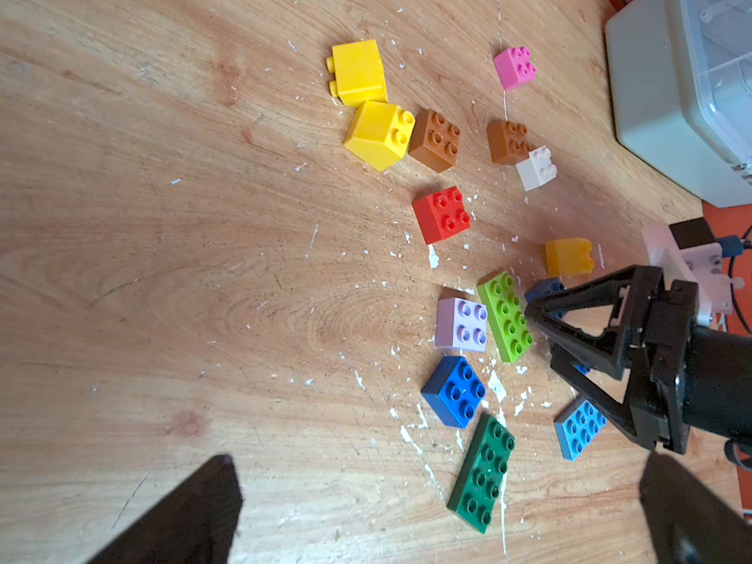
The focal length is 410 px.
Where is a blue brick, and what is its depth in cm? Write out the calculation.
Pixel: (452, 392)
Endpoints: (431, 375), (478, 407)
Span in pixels = √((478 − 431)² + (407 − 375)²) = 57 px
True span ≈ 4.0 cm
Depth = focal length × true span / span in pixels = 410 × 4.0 / 57 = 28.8 cm
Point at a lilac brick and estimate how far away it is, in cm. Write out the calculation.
Pixel: (460, 329)
Endpoints: (460, 348), (464, 300)
Span in pixels = √((464 − 460)² + (348 − 300)²) = 48 px
True span ≈ 3.2 cm
Depth = focal length × true span / span in pixels = 410 × 3.2 / 48 = 27.3 cm
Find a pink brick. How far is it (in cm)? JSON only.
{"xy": [512, 62], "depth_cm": 39.0}
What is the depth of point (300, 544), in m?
0.209
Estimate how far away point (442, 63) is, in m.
0.351
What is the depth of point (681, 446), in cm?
25.3
